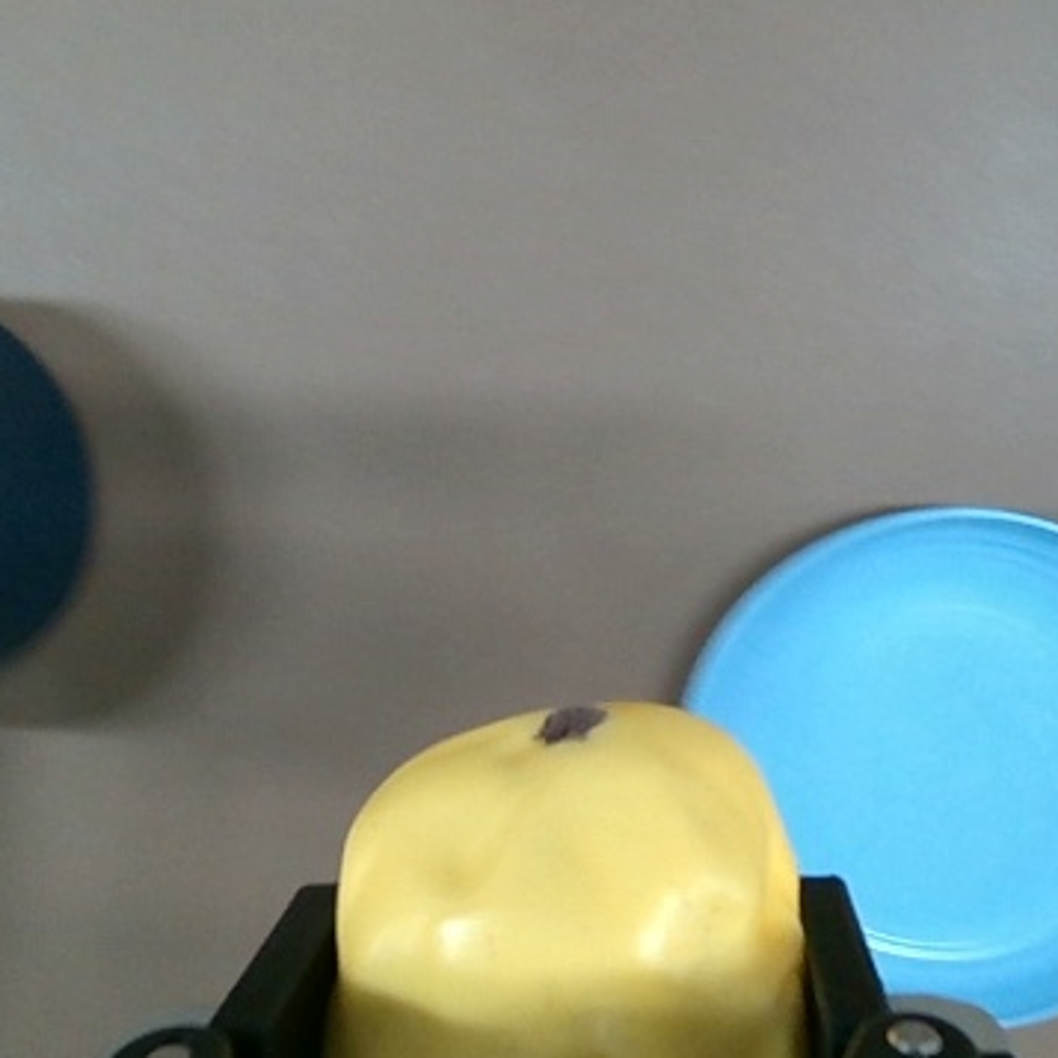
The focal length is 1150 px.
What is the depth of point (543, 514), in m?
0.43
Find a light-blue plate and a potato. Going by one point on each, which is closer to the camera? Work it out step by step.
Light-blue plate: pixel (997, 745), depth: about 41.9 cm
Potato: pixel (570, 920), depth: about 11.8 cm
Depths: 11.8 < 41.9
Closer: potato
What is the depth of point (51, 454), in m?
0.43
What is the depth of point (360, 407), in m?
0.43
